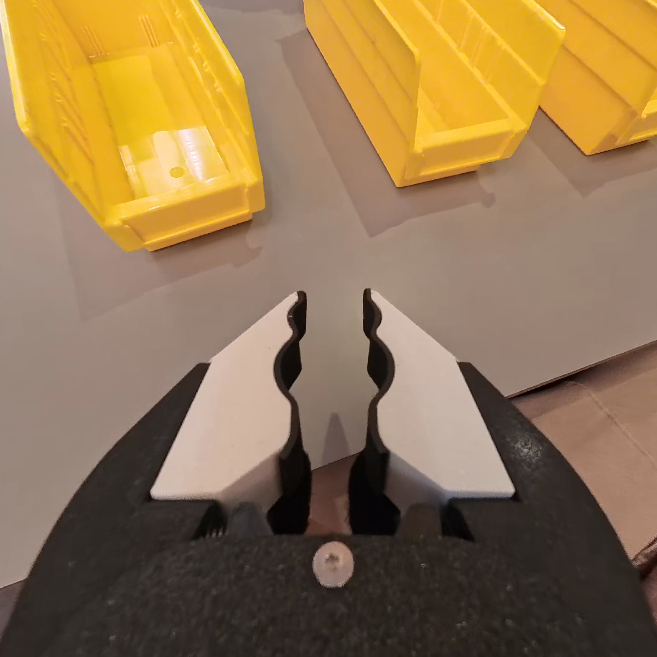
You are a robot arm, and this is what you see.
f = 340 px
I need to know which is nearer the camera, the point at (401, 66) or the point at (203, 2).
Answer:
The point at (401, 66).
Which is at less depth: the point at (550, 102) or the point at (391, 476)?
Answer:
The point at (391, 476).
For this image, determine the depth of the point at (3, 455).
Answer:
19.3 centimetres.
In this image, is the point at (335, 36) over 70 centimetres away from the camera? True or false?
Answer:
False.
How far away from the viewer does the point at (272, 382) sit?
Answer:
8.8 centimetres.
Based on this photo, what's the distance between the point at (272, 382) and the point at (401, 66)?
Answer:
22.7 centimetres.
